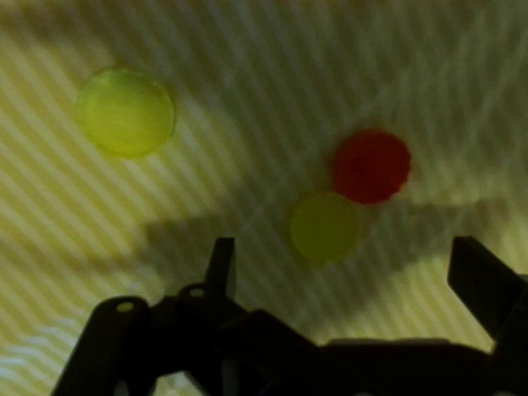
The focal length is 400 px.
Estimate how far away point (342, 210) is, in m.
0.17
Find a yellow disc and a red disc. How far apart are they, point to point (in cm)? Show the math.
Yellow disc: pixel (324, 227), depth ≈ 17.2 cm
Red disc: pixel (374, 166), depth ≈ 16.1 cm
Difference in the image plane ≈ 3.1 cm
Depth difference = 17.2 - 16.1 = 1.1 cm
Straight-line distance = √(difference in the image plane² + depth difference²) = √(3.1² + 1.1²) = 3.3 cm
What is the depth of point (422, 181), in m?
0.17
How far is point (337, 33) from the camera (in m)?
0.14
